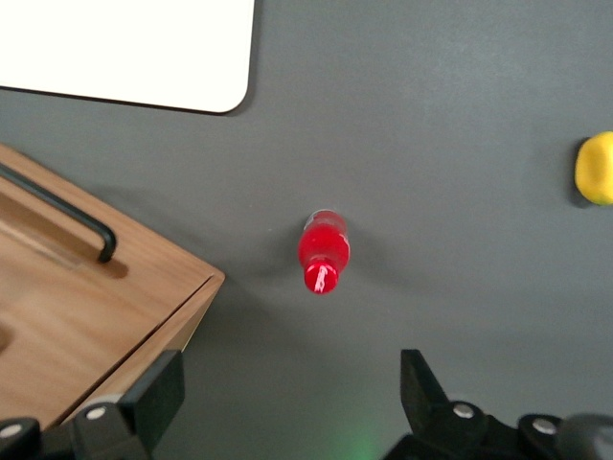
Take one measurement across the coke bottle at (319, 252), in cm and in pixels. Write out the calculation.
Real size ≈ 5.0 cm
Edge pixels: (298, 252), (350, 252)
Size in the image = 350 - 298 = 52 px
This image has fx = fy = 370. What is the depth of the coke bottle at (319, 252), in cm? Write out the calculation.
Depth = focal length * real size / size in the image = 370 * 5.0 / 52 = 35.6 cm
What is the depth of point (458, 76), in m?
0.429
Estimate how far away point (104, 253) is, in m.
0.347
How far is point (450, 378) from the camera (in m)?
0.511
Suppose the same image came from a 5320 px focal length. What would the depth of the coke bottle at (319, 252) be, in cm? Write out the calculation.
Depth = focal length * real size / size in the image = 5320 * 5.0 / 52 = 511.5 cm
